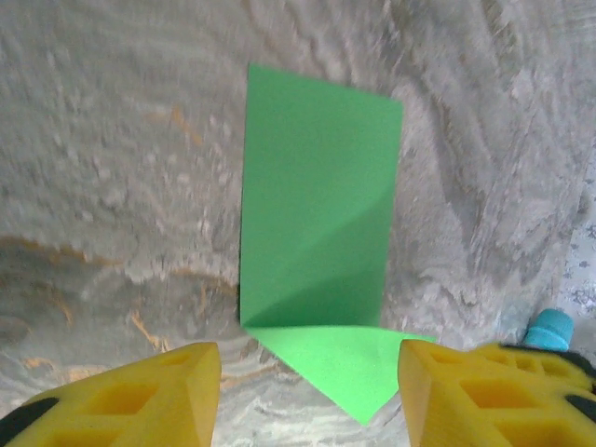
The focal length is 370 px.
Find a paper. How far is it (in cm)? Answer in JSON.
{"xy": [317, 214], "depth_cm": 17.1}
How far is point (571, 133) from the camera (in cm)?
46.2
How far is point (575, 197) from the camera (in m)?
0.54
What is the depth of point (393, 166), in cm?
20.6
